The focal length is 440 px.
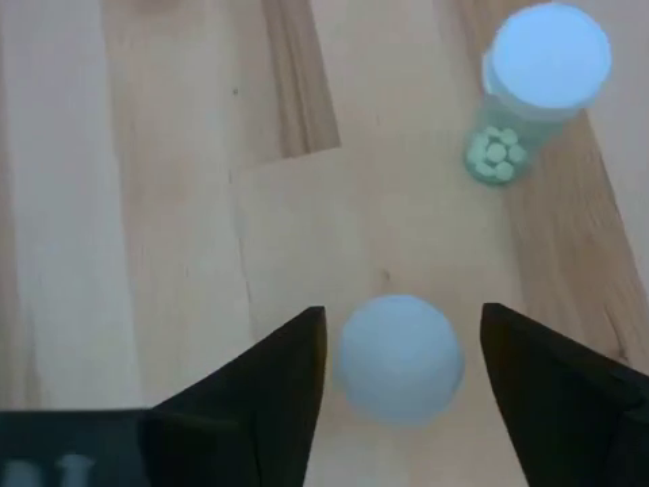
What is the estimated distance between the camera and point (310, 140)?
0.17 m

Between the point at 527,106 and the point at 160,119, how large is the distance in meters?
0.14

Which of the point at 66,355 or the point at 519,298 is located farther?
the point at 66,355

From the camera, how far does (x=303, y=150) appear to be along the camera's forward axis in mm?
167

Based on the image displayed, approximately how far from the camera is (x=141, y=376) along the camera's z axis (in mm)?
161

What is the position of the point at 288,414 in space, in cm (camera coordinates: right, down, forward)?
(-0.6, 2.9, 7.4)

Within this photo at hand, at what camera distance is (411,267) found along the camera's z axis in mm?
152

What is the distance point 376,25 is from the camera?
171 mm

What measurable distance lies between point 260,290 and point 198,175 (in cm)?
5.1

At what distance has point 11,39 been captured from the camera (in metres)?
0.20

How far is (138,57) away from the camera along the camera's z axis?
0.19m

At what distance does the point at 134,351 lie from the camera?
16.3 cm

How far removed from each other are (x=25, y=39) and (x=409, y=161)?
0.564ft

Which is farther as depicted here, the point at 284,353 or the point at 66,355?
the point at 66,355

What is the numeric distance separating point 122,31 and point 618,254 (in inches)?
8.34

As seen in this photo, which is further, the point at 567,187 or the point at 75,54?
the point at 75,54

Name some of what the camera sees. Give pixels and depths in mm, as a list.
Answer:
- round white cap (396, 359): 88 mm

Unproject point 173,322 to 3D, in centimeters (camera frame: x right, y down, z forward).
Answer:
(-5.4, 2.9, 16.3)
